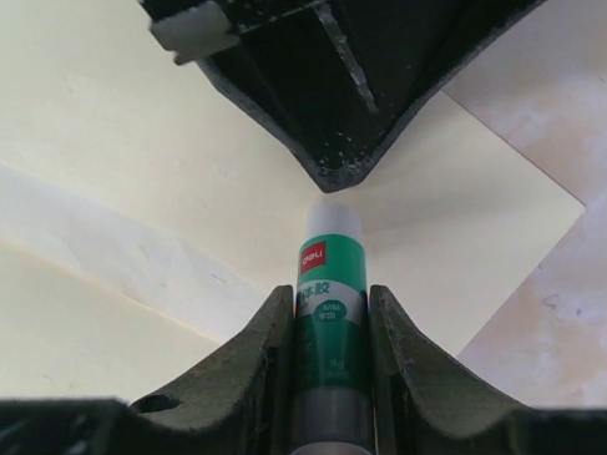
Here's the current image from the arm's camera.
In this picture, how far from the camera is pixel (364,320), in cm? Leave out the unit.
Answer:
13.6
Judging by depth only, is pixel (299,111) nearer to the viewer than pixel (87,288)?
Answer:
Yes
Kindly provide the distance between pixel (305,307) and pixel (102,89). Answer in cm. Leave out the unit.
Answer:
8.2
What is the depth value of pixel (262,124), in cm? Leave out the unit.
Answer:
12.0
How far back from the lens is pixel (102,89), in cm? Leave out the unit.
Answer:
15.2
